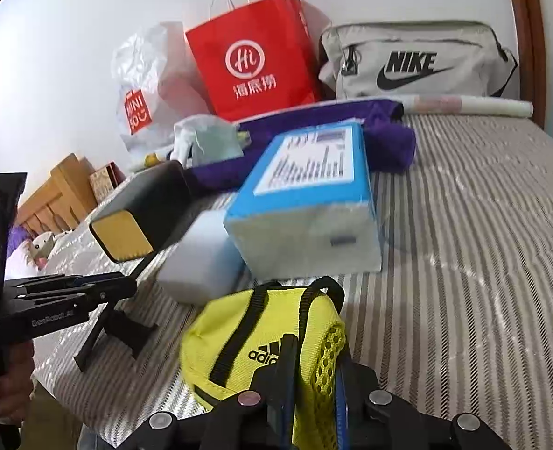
**How far away does the spot at (452, 286) sit from the point where this was shot? Round it.**
15 centimeters

**Checking: how far is the spot at (159, 167) from the spot at (438, 280)? Round it.**
34 centimeters

**How far does the spot at (438, 280) lie from the point of view of this shot? Round it.**
15 centimeters

**As seen in the photo, which lies farther from the camera: the spot at (421, 328) or the spot at (159, 167)?**
the spot at (159, 167)

**For this image, determine the depth of the spot at (119, 242). Round it.**
29 centimeters

**How far into the scene is the spot at (461, 365), counting from the camera? Round it.**
11 centimeters

**What depth does the camera see the spot at (74, 256) at? Round it.**
40 centimeters

**how far is the spot at (421, 328) from the spot at (74, 256) in real life
Round it.**
50 centimeters

